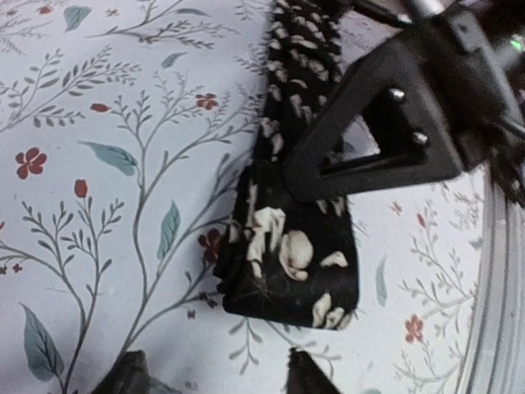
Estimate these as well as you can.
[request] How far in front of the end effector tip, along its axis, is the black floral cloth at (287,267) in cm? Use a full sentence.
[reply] The remaining forward travel before the fingers are even with the black floral cloth at (287,267) is 4.0 cm.
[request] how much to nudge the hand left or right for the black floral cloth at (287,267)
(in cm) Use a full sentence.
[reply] The sideways correction needed to align the end effector with the black floral cloth at (287,267) is 2.8 cm right.
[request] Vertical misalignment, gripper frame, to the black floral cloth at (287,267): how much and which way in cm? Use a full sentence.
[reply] For the arm to point straight at the black floral cloth at (287,267), its up/down shift in the gripper's own frame is 0.8 cm up.
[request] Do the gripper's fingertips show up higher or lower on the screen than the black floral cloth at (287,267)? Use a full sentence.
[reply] In the picture, the gripper's fingertips appear lower than the black floral cloth at (287,267).
